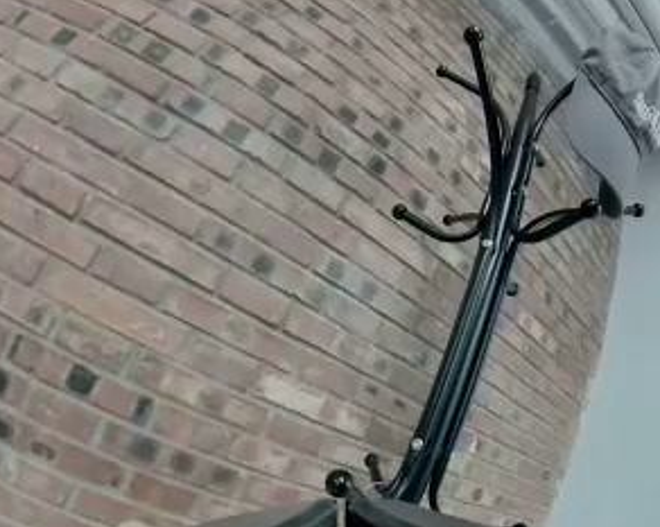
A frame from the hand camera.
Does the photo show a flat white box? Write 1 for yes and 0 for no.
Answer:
0
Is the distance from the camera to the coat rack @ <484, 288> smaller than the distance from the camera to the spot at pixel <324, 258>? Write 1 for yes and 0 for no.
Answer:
1
